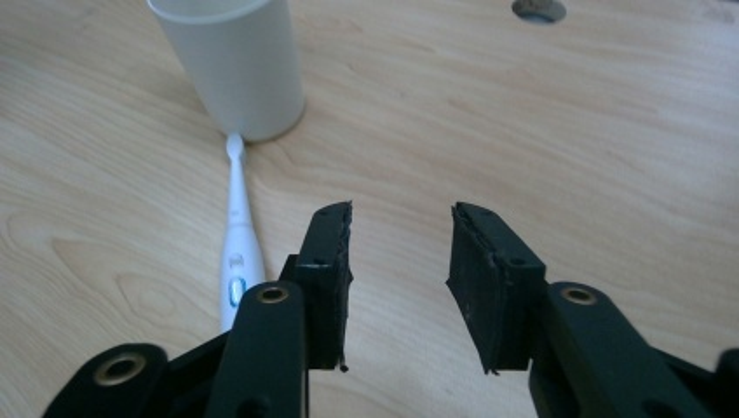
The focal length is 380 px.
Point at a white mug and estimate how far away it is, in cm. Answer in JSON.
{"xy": [229, 35], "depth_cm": 20.0}
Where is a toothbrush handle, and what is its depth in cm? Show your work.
Position in the image: (243, 267)
Endpoints: (222, 276), (264, 276)
Size in pixels = 264 - 222 = 42 px
Real size ≈ 2.1 cm
Depth = focal length * real size / size in pixels = 380 * 2.1 / 42 = 19.0 cm
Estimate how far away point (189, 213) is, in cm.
24.5
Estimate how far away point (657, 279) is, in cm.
21.0
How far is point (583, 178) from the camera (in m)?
0.249
